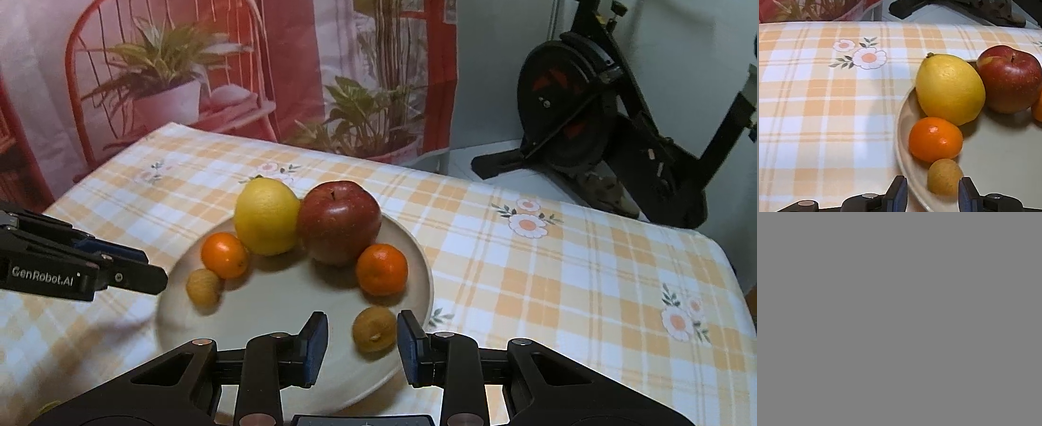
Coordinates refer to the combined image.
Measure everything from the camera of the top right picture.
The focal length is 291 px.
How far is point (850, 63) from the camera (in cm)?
30.2
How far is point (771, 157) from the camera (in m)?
0.215
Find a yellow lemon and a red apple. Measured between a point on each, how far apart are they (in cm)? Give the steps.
Yellow lemon: at (951, 89), depth ≈ 22.4 cm
Red apple: at (1011, 79), depth ≈ 23.8 cm
Difference across the image ≈ 5.3 cm
Depth difference = 23.8 − 22.4 = 1.4 cm
Total distance = √(difference across the image² + depth difference²) = √(5.3² + 1.4²) = 5.5 cm
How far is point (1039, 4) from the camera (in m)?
1.085
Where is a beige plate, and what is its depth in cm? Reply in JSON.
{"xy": [1014, 163], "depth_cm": 24.3}
